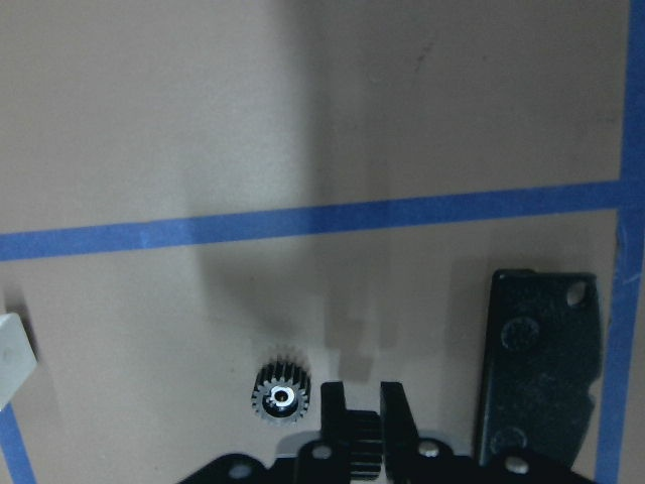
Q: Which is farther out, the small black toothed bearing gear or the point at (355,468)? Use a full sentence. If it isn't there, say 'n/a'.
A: Comparing the small black toothed bearing gear with the point at (355,468), the object at greater depth is the small black toothed bearing gear.
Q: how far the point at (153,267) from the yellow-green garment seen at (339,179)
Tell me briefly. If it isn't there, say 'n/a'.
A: n/a
